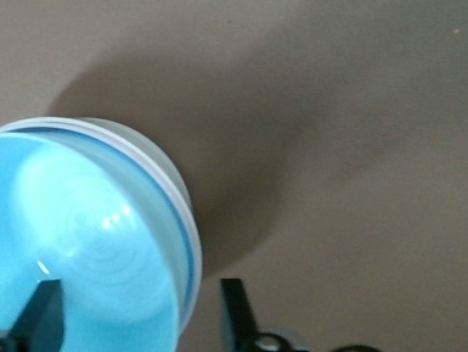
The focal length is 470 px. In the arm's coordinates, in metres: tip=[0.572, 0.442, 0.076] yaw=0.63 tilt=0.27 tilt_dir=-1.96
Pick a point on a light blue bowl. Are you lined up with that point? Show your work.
Light blue bowl: at (29, 206)
Going straight down, the gripper lands at: (183, 214)
Offset right in the image ≈ -0.070 m
Offset up in the image ≈ 0.007 m
Image right, in the arm's axes = (cos(yaw), sin(yaw)) = (cos(0.63), sin(0.63)) = (0.808, 0.589)
Image up, in the arm's axes = (-sin(yaw), cos(yaw)) = (-0.589, 0.808)
Move = offset right × image right + offset up × image up = -0.070 × (0.808, 0.589) + 0.007 × (-0.589, 0.808) = (-0.061, -0.036) m
New position = tip + move = (0.572, 0.442) + (-0.061, -0.036) = (0.511, 0.406) m
Distance to move = √((-0.061)² + (-0.036)²) = 0.071 m
Lined up (within 0.02 m)? 0.071 ≥ 0.02, so no
